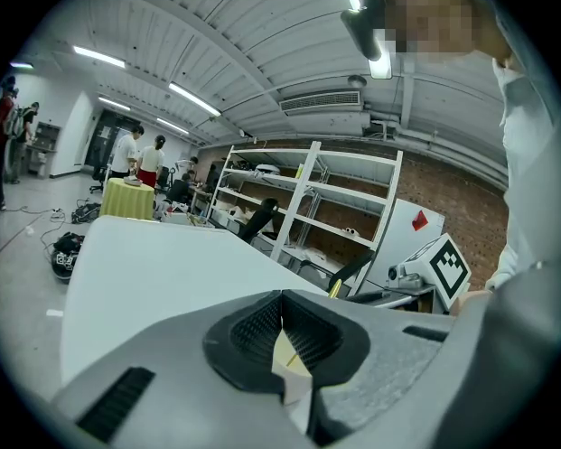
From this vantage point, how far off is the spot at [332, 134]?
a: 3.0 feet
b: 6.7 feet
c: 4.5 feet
b

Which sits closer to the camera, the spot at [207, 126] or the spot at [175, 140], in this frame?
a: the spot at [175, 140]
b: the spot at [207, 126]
b

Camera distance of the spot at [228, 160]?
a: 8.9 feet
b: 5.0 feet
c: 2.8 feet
a

